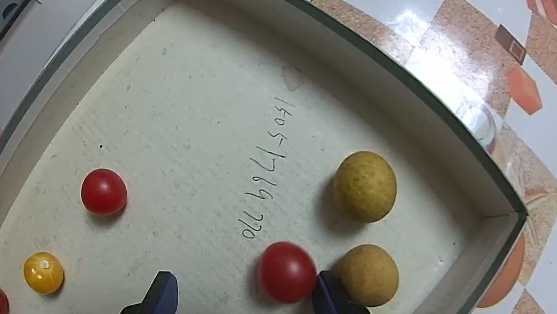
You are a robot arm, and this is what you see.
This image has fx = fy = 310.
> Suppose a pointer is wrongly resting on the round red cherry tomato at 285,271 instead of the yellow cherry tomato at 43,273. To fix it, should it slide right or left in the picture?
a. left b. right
a
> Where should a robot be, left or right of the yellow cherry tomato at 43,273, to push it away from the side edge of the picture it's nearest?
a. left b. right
a
